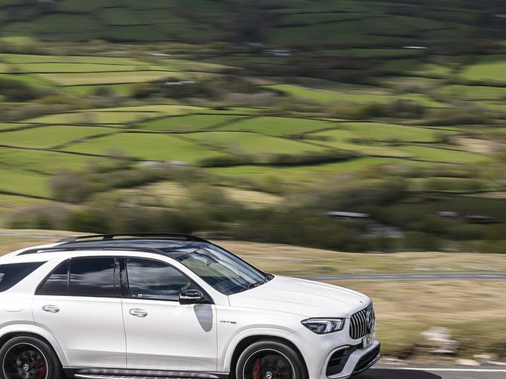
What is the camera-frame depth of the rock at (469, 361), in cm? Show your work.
Edge pixels: (456, 361), (479, 363)
Real size across the line of sight ~ 30.9 cm
Apparent size = sqrt((479 - 456)**2 + (363 - 361)**2) = 23 px
Focal length ~ 820 px
Distance from the camera = focal length * real size / apparent size = 820 * 30.9 / 23 = 1101.7 cm
